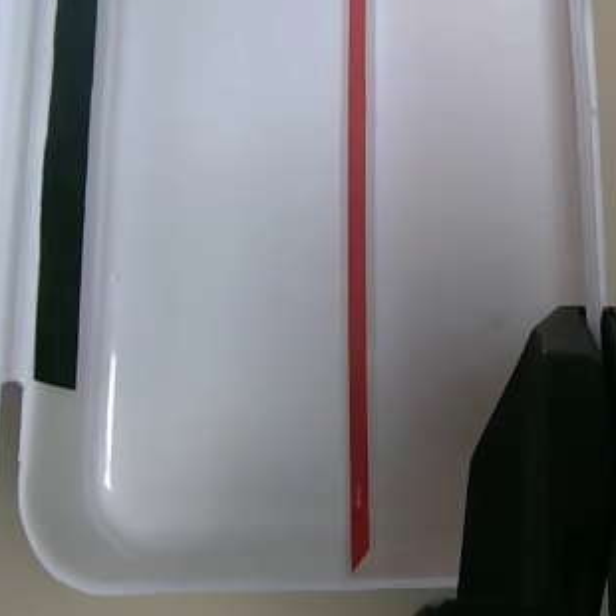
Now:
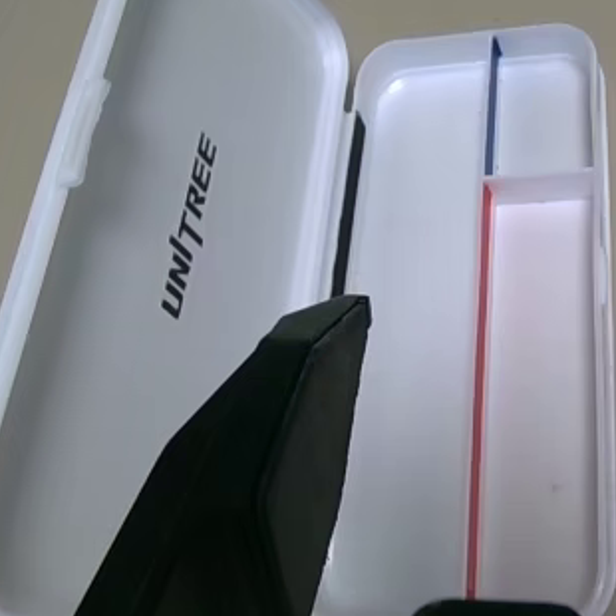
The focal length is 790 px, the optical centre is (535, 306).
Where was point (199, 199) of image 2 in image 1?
out of view
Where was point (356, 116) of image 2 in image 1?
out of view
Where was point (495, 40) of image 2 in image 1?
out of view
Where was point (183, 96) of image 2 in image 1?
out of view
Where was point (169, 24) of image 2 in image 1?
out of view
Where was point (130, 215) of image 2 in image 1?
out of view
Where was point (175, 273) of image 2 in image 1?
out of view
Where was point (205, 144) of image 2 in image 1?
out of view
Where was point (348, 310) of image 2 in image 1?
on the gripper
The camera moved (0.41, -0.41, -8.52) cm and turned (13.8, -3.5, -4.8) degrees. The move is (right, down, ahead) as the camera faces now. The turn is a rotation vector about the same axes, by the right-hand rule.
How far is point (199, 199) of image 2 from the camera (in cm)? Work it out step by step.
In image 1: out of view, so can't triangulate
Depth by eye ≈ 21.3 cm
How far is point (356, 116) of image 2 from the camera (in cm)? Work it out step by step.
In image 1: out of view, so can't triangulate
Depth by eye ≈ 27.5 cm
